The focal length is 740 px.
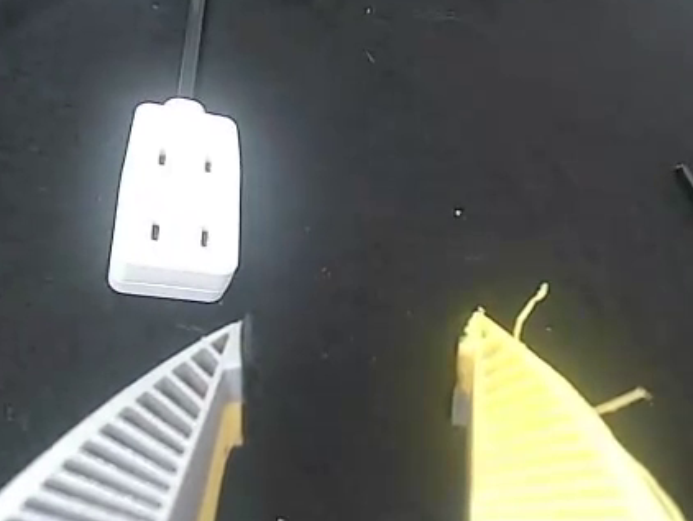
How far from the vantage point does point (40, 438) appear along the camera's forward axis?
0.566ft

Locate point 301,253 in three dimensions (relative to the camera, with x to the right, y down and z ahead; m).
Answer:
(-0.013, -0.002, 0.218)

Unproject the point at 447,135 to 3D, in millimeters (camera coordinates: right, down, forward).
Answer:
(35, -44, 259)

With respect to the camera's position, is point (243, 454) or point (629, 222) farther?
point (629, 222)

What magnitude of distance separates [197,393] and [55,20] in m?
0.16

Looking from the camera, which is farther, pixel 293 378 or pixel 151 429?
pixel 293 378

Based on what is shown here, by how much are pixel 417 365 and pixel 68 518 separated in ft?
0.51

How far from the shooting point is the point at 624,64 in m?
0.31

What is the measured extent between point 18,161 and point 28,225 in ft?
0.06

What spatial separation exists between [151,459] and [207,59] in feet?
0.56

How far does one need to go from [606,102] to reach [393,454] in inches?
6.79

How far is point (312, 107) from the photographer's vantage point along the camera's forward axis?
240mm

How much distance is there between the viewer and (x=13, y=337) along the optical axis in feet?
0.58

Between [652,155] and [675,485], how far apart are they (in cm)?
12.6

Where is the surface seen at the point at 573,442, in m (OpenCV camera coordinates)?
(0.027, 0.022, 0.094)

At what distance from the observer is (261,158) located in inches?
8.85

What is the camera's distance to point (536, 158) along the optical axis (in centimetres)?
27.2

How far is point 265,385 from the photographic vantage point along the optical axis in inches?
7.83

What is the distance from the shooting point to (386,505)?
204mm

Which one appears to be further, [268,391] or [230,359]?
[268,391]

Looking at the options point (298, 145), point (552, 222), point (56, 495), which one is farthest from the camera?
point (552, 222)

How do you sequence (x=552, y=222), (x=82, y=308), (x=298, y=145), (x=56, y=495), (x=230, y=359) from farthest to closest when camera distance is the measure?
(x=552, y=222) → (x=298, y=145) → (x=82, y=308) → (x=230, y=359) → (x=56, y=495)

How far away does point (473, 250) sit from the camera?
0.808 ft
